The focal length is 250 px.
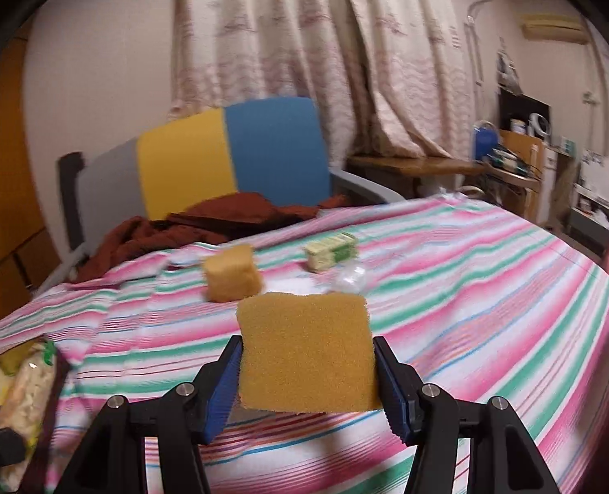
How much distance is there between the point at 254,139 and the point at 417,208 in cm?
68.2

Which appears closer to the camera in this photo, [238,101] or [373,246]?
[373,246]

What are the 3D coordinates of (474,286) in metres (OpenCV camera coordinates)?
(0.207, 0.042, 0.253)

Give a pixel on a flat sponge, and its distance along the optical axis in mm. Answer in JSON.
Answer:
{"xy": [306, 351], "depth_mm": 98}

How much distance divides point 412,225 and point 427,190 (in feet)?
2.115

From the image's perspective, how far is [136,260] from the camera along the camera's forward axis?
367 mm

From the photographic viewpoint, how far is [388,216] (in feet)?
1.471

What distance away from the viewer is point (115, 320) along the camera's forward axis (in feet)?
0.881

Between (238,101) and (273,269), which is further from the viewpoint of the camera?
(238,101)

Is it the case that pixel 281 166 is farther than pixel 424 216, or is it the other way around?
pixel 281 166

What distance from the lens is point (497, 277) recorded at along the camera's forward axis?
0.260 m

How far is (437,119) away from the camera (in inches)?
44.16

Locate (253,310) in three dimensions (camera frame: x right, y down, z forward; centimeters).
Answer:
(-2.3, 2.8, 10.9)

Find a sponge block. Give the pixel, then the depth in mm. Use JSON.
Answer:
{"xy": [231, 278], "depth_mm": 272}

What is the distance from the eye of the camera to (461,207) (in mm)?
478

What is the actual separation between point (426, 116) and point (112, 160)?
150.3 cm

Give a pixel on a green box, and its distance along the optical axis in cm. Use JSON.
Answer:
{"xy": [331, 252], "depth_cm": 32.5}

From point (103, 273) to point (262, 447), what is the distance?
0.565 meters

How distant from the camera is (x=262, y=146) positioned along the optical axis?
0.901 metres

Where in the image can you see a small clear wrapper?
[349,276]

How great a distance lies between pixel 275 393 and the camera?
0.089 m
